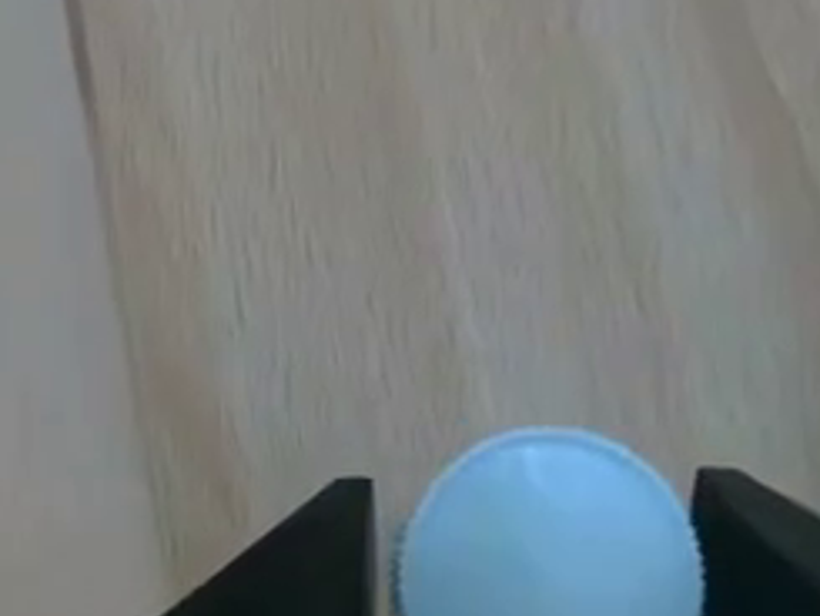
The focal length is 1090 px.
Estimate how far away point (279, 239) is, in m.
0.157
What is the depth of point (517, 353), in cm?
15.7
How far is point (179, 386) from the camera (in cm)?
15.1
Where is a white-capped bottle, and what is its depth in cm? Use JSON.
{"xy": [550, 580], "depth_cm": 8.9}
